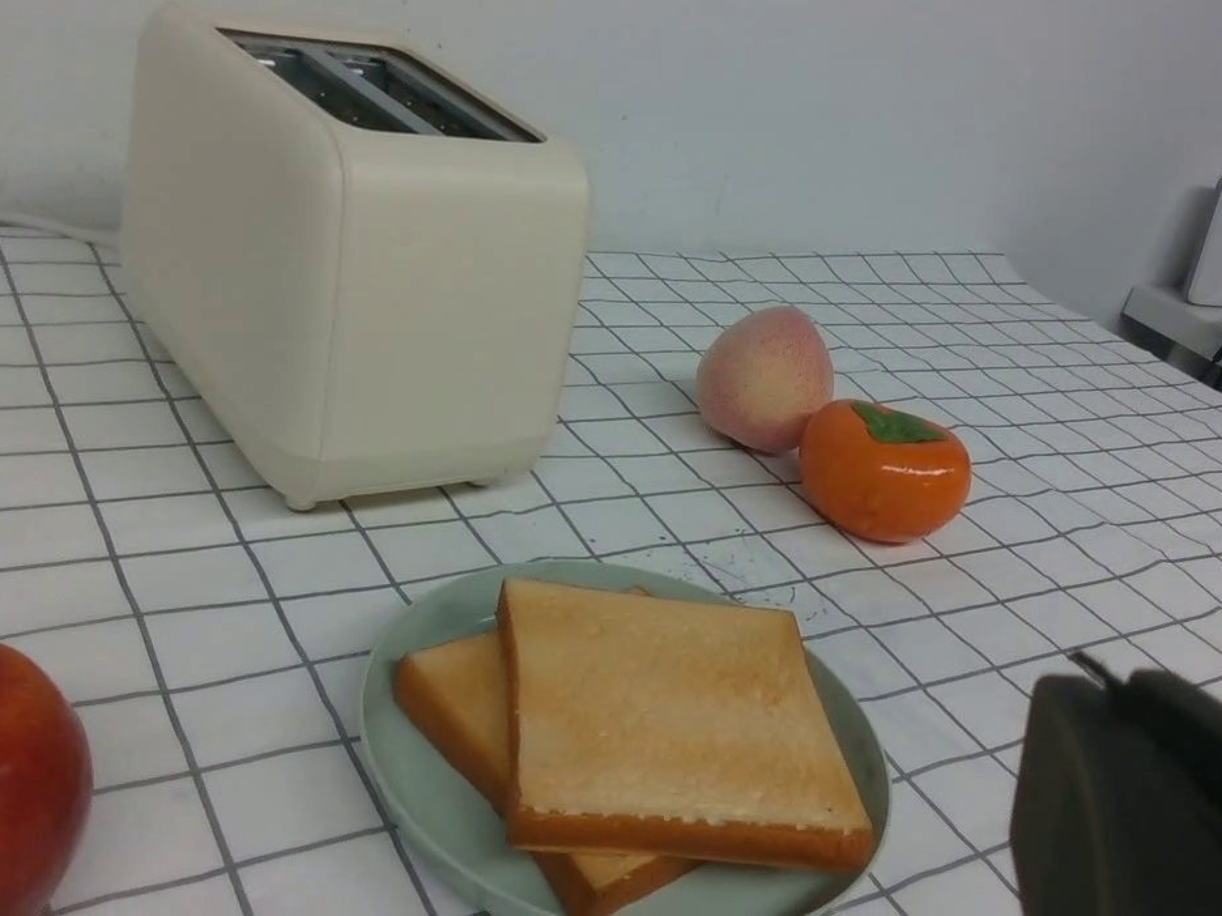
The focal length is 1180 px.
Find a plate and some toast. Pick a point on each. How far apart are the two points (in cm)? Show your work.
Plate: pixel (446, 819), depth ≈ 36.7 cm
Toast: pixel (677, 757), depth ≈ 37.6 cm
Gap in the image plane ≈ 7.4 cm
Depth gap = 37.6 − 36.7 = 0.9 cm
Total distance = √(gap in the image plane² + depth gap²) = √(7.4² + 0.9²) = 7.5 cm
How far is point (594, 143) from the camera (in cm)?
87.0
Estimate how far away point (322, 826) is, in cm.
35.7
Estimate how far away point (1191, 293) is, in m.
1.29
